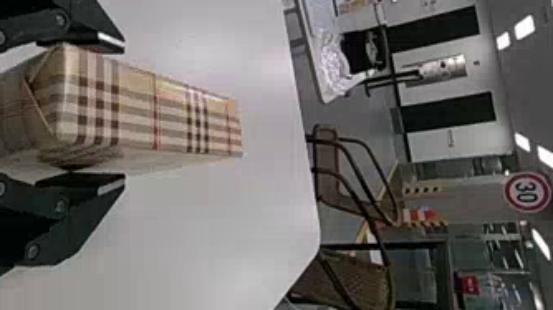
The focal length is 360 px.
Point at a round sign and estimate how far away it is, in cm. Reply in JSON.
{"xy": [527, 186], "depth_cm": 400.9}
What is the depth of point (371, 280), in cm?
142.1
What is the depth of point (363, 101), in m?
6.41
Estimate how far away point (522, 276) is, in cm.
933.7
